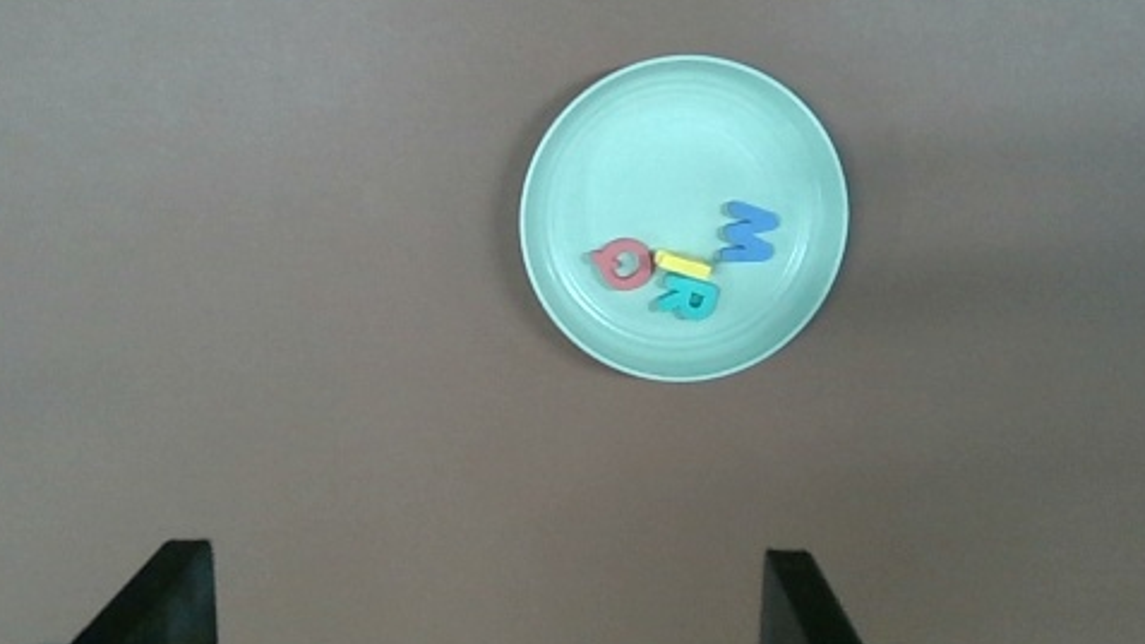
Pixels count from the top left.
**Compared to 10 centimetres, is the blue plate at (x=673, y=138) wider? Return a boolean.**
True

